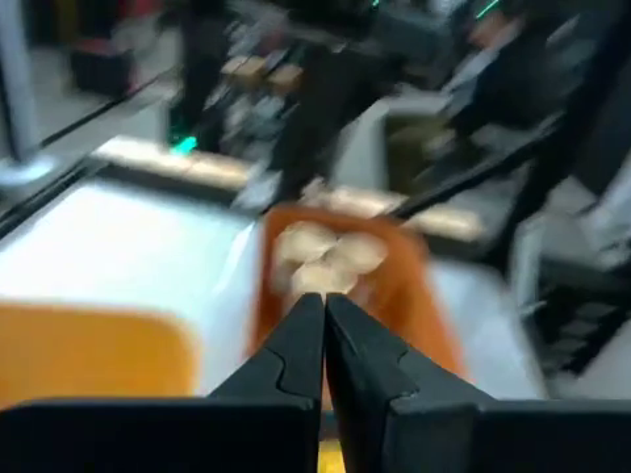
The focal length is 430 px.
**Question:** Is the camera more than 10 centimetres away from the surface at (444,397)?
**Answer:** nope

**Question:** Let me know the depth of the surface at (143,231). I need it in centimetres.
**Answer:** Depth: 61.5 centimetres.

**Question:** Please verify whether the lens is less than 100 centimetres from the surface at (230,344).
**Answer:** yep

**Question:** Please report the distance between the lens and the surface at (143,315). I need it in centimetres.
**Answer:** 36.0 centimetres from the camera.

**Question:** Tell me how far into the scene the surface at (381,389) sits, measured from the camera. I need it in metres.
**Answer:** Maybe 0.062 metres.

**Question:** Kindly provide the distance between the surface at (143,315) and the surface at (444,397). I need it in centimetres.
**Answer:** About 34.7 centimetres apart.

